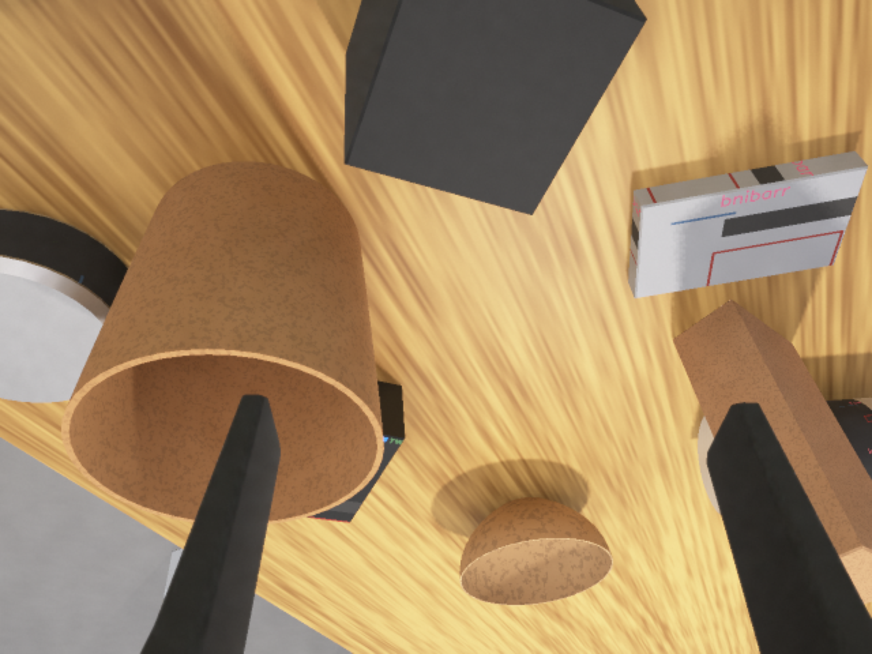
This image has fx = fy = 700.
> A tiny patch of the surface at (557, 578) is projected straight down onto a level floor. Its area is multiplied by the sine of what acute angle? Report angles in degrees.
19
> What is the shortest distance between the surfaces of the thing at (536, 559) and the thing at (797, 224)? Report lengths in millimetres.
171
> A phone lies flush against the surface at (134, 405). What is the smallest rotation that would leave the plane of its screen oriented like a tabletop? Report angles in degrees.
86
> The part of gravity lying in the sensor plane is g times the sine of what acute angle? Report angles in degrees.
47
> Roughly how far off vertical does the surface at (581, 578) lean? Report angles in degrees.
10
